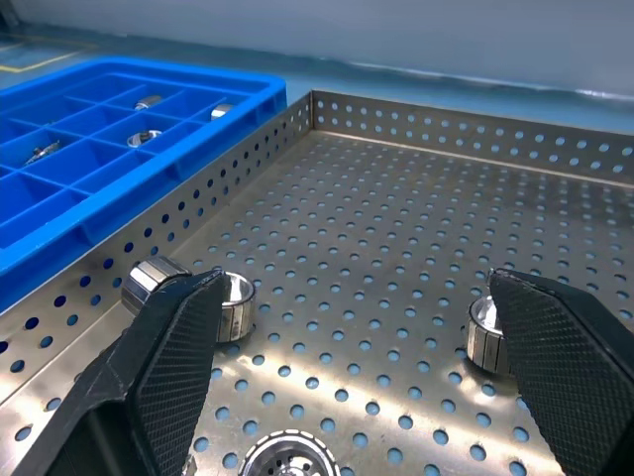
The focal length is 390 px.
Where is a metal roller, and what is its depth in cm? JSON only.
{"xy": [288, 459], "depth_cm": 18.4}
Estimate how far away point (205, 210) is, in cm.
33.8
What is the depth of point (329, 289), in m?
0.285
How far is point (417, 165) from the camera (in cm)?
42.8
